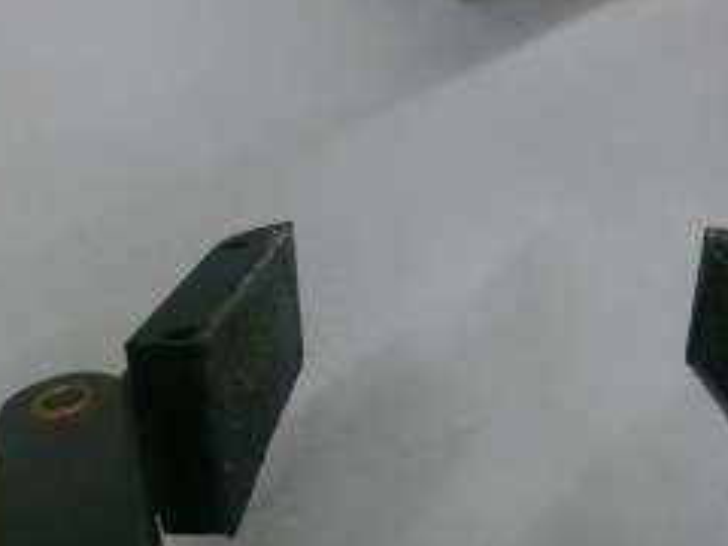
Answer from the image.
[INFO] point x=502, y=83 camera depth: 18.0 centimeters
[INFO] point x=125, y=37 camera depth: 18.0 centimeters
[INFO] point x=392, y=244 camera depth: 15.1 centimeters
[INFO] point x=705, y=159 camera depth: 17.0 centimeters
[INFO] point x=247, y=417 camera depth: 8.5 centimeters
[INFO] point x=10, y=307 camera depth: 14.0 centimeters
